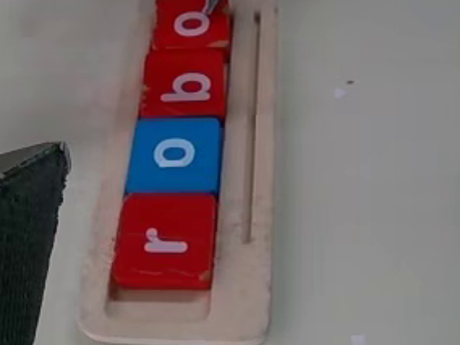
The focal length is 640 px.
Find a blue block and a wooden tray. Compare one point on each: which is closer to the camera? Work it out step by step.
Blue block: at (177, 151), depth: about 21.9 cm
Wooden tray: at (227, 316), depth: about 18.9 cm
Depths: 18.9 < 21.9
Closer: wooden tray
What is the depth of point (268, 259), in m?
0.199
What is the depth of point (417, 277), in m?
0.195
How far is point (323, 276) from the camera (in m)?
0.197
